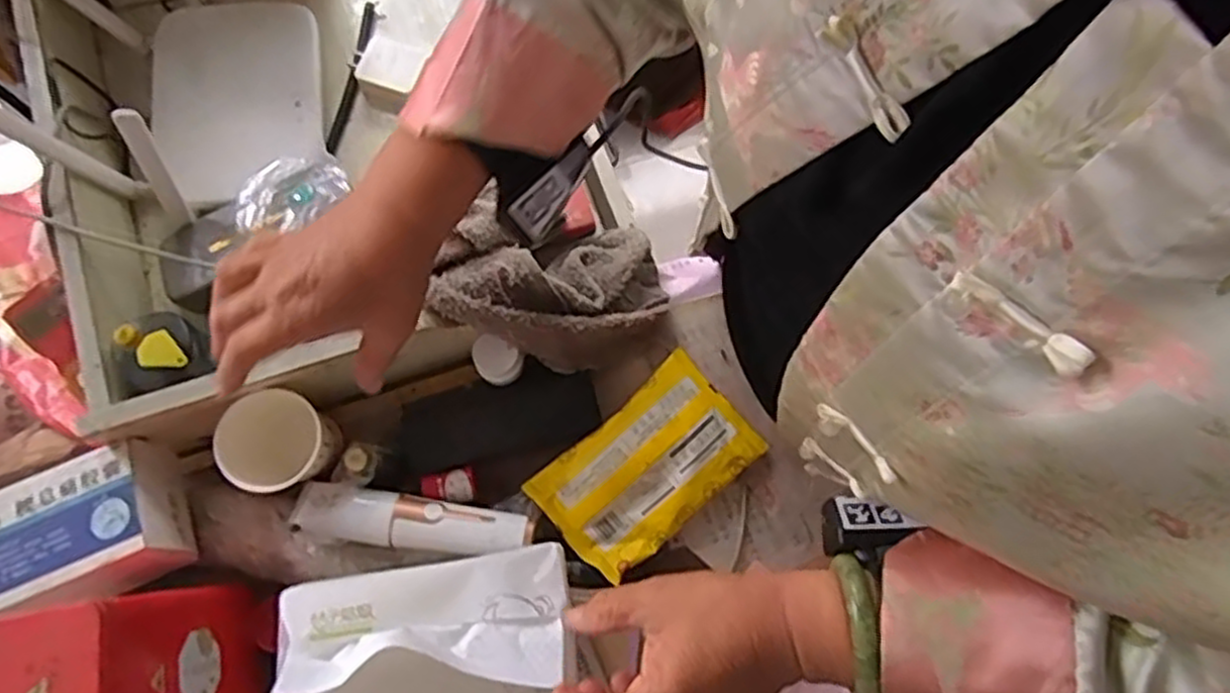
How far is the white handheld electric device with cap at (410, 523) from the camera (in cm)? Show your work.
Edge pixels: (295, 503), (528, 543)
Real size ≈ 17.7 cm
Apparent size = √((528 - 295)² + (543 - 503)²) = 236 px
Focal length ≈ 760 px
Distance = focal length × real size / apparent size = 760 × 17.7 / 236 = 57.0 cm
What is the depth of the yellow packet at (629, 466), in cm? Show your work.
Edge pixels: (566, 543), (728, 400)
Real size ≈ 17.2 cm
Apparent size = √((728 - 566)² + (543 - 400)²) = 216 px
Distance = focal length × real size / apparent size = 760 × 17.2 / 216 = 60.5 cm
